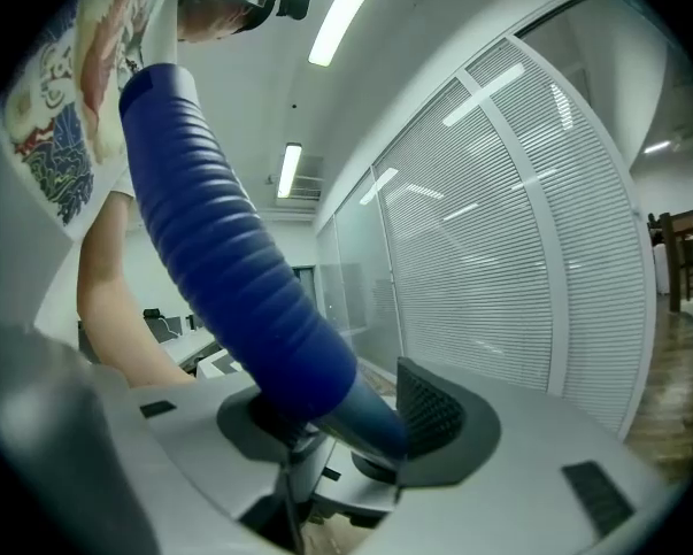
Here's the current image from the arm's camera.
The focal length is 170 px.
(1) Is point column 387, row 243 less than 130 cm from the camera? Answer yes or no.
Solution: No.
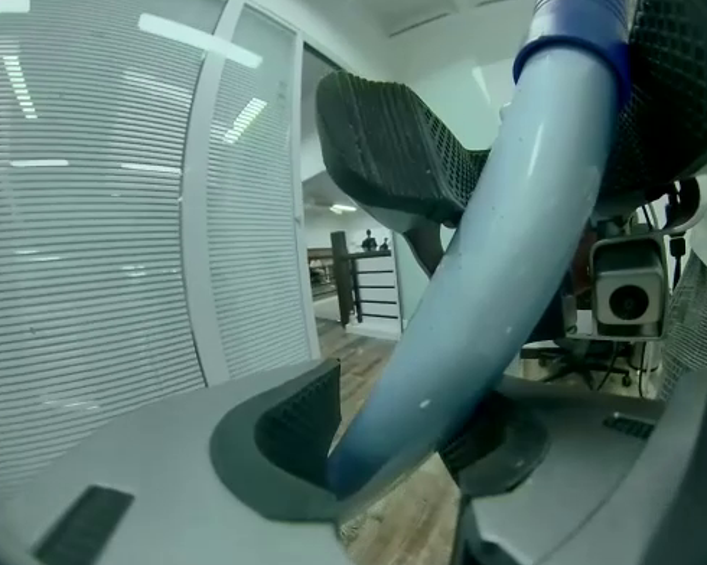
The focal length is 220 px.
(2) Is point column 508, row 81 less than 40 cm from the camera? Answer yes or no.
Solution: No.
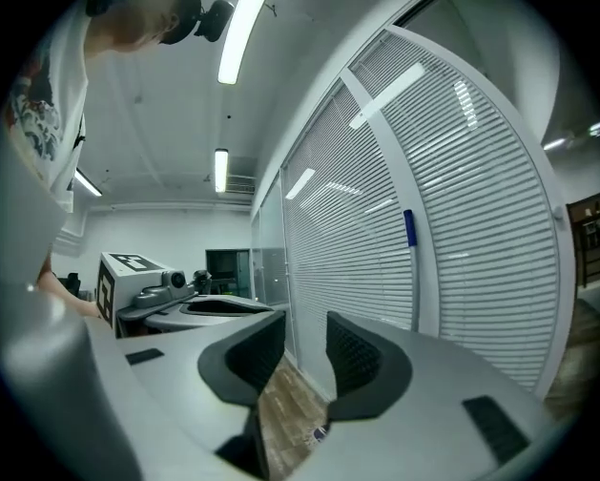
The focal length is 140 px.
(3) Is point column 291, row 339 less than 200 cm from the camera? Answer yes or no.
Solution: Yes.
